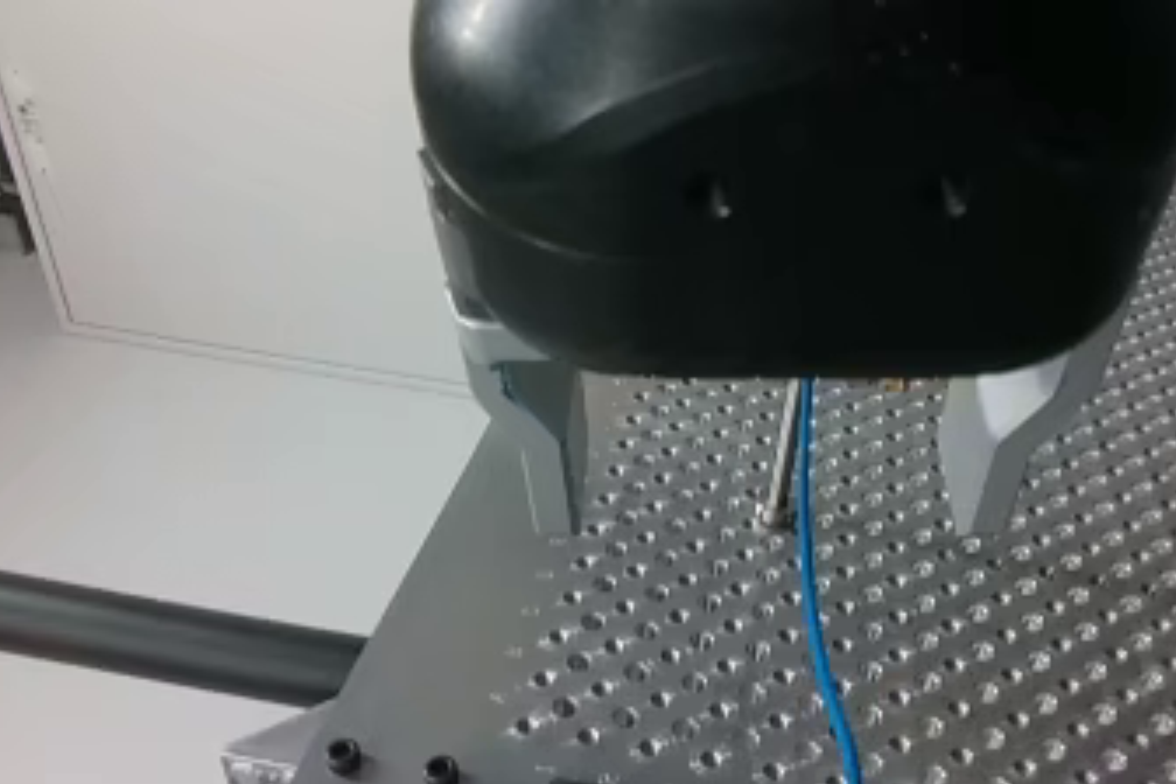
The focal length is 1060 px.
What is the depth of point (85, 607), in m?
0.40
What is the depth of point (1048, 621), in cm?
40.5
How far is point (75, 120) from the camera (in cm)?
147.9
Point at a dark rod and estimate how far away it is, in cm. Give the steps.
Location: (197, 649)
Edge pixels: (136, 673), (149, 601)
Apparent size = sqrt((149 - 136)^2 + (673 - 601)^2) = 73 px
True size ≈ 2.7 cm
Distance = focal length * true size / apparent size = 1060 * 2.7 / 73 = 39.2 cm
